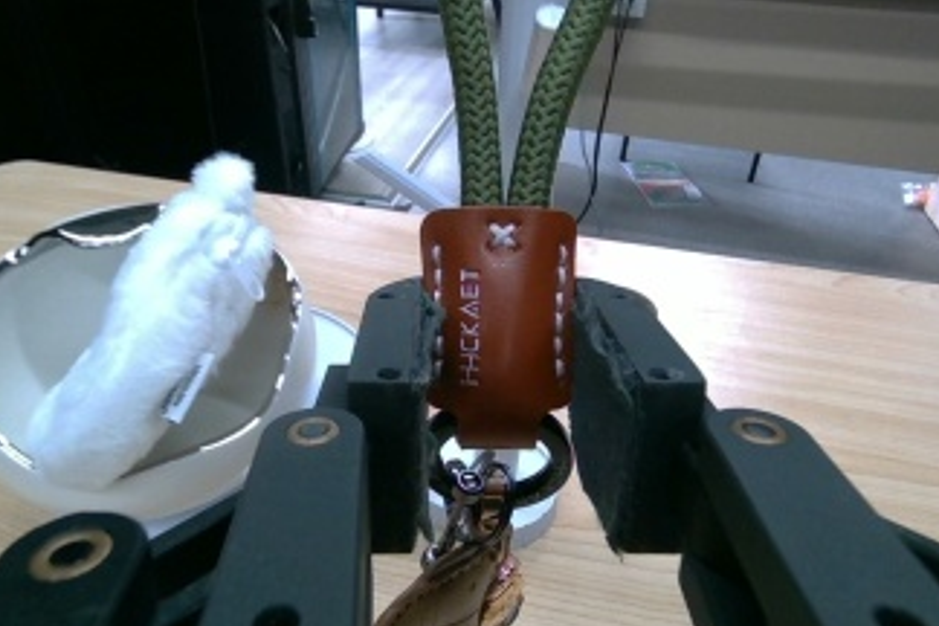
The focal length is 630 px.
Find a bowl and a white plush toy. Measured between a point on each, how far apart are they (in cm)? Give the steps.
Bowl: at (27, 314), depth ≈ 27.4 cm
White plush toy: at (189, 276), depth ≈ 20.4 cm
Gap across the image ≈ 10.1 cm
Depth gap = 27.4 - 20.4 = 7.0 cm
Distance = sqrt(gap across the image^2 + depth gap^2) = sqrt(10.1^2 + 7.0^2) = 12.3 cm
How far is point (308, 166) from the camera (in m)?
1.630
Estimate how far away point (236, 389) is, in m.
0.250
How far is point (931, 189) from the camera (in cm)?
186.8
